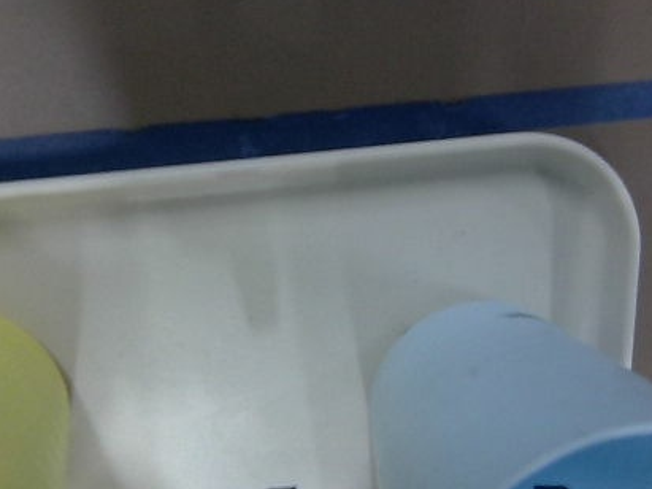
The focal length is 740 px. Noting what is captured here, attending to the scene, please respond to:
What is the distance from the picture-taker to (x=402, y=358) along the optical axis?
189 millimetres

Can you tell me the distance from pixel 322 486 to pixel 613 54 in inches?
5.58

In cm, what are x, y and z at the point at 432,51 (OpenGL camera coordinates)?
(2.6, 4.7, -18.0)

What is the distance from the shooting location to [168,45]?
171 mm

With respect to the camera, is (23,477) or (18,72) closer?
(23,477)

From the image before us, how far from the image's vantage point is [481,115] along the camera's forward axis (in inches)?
7.37

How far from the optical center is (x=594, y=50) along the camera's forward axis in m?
0.187

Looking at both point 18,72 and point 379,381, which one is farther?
point 379,381

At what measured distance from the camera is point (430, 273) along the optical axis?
19.4 centimetres

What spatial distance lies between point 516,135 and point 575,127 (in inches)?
0.84

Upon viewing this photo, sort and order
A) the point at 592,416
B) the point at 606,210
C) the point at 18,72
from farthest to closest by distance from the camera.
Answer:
the point at 606,210 > the point at 18,72 > the point at 592,416

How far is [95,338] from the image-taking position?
18.7cm

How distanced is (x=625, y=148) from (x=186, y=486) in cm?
15.1

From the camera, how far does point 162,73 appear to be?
0.173m

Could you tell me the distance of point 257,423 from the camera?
0.201 metres

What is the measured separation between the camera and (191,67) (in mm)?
173

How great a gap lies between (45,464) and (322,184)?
0.088 metres

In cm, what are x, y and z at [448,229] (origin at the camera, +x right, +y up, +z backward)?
(3.2, 0.4, -19.1)

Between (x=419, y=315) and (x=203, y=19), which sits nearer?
(x=203, y=19)

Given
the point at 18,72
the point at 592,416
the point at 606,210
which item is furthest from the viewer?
the point at 606,210

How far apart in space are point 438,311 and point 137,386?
0.082 metres

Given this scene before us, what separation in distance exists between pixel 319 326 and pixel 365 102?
0.194ft

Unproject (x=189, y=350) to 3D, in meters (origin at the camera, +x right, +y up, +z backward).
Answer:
(-0.035, -0.027, -0.191)
